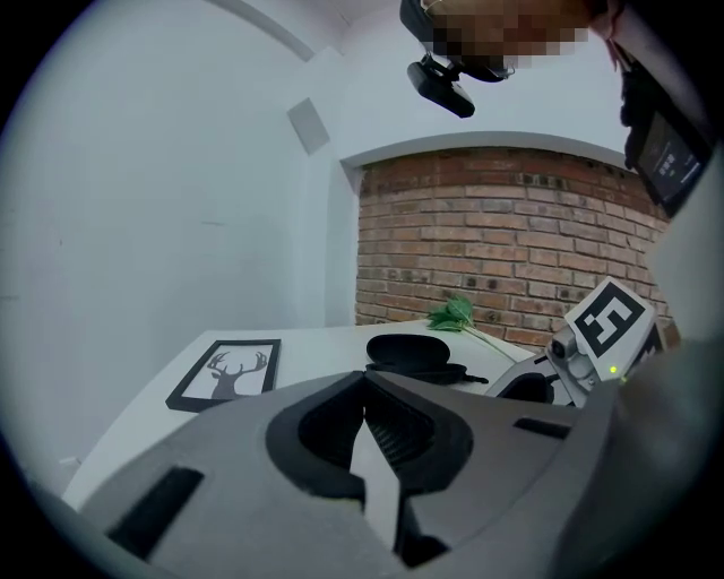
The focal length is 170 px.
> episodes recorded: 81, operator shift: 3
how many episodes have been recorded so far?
81 episodes have been recorded.
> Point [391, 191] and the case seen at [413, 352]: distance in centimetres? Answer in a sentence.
The Euclidean distance from point [391, 191] to the case seen at [413, 352] measures 68.4 cm.
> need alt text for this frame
Fisheye gripper view of a white table with a deer picture and a black case near a brick wall.
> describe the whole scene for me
A wide fisheye view looks past a grey and black gripper onto a white table holding a framed deer picture, an open black case and a green leafy sprig. On the right there's another device with a black and white square marker, and a person with a blurred face leans in at the top. Behind the table are a white wall and a red brick section.
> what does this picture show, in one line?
A gripper's fisheye view of a white table with a framed deer print, an open black case and a green plant sprig, in front of a brick wall.
